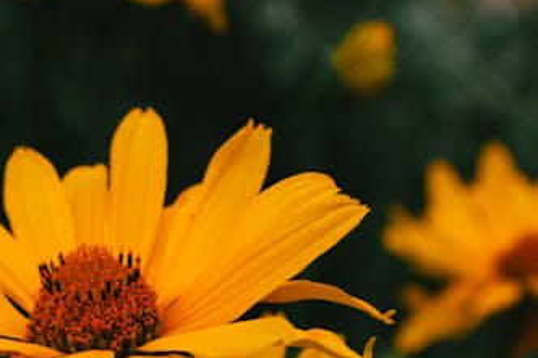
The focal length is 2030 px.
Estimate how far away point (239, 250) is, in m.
0.262
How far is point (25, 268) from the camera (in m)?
0.281
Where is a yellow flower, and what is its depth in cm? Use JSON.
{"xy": [104, 274], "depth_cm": 26.9}
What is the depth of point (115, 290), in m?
0.267
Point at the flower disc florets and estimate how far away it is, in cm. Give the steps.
Position in the image: (94, 303)
Edges: (34, 303), (156, 302)
Span in the image = sqrt((156 - 34)^2 + (303 - 302)^2) = 122 px
Real span ≈ 1.6 cm
Distance = focal length * real span / span in the image = 2030 * 1.6 / 122 = 26.6 cm
